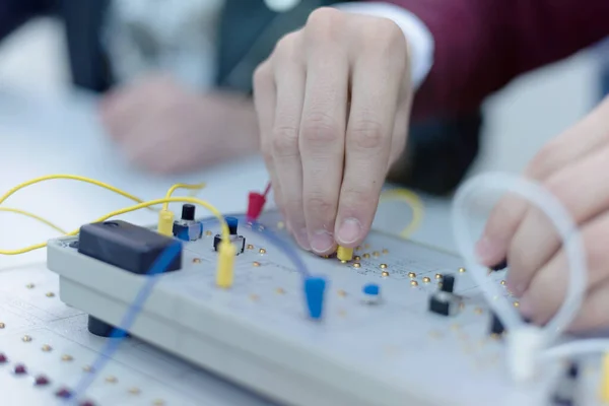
Please tell me the depth of the white cable at (554, 218) as seen from the camera.
[A] 21 cm
[B] 40 cm
-> B
